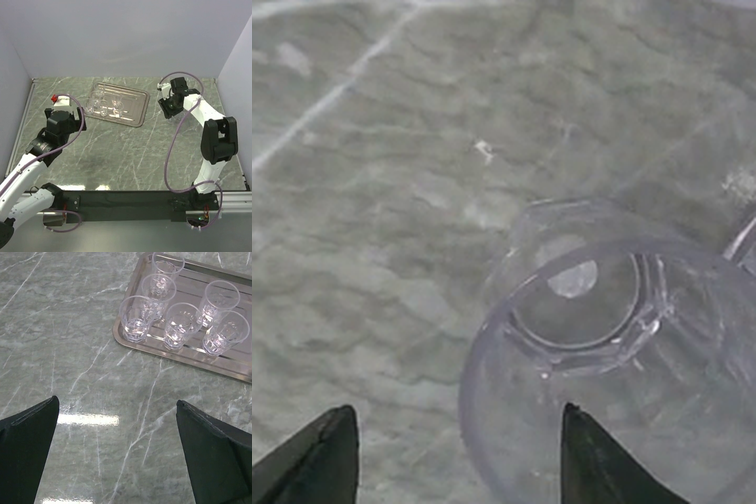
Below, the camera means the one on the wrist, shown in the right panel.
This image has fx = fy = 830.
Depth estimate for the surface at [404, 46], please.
20.2 centimeters
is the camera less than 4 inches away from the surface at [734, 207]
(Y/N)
N
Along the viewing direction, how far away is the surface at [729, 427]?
24.0 centimeters
